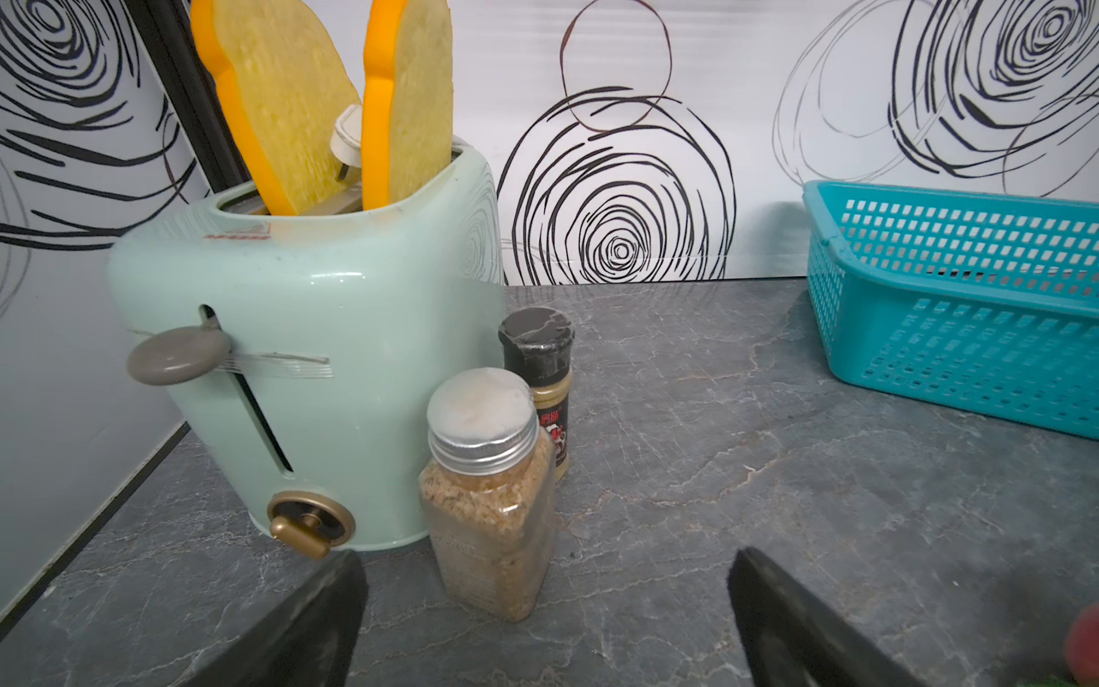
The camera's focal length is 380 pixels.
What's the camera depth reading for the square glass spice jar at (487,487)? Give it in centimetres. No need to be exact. 15 cm
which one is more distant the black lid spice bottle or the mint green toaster The black lid spice bottle
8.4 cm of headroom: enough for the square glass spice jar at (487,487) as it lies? No
